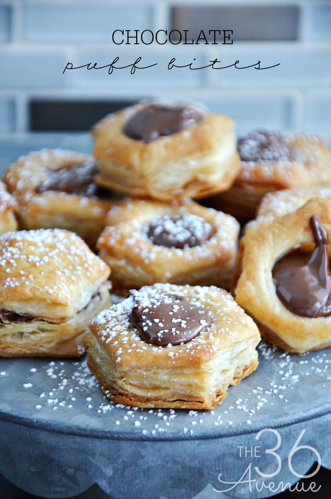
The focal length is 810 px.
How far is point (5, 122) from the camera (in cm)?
53.5
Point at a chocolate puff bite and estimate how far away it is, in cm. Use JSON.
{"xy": [168, 244], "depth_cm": 36.0}
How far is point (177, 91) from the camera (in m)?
0.533
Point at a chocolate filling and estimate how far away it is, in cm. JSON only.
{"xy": [161, 120], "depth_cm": 38.1}
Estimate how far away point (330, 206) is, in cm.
33.7
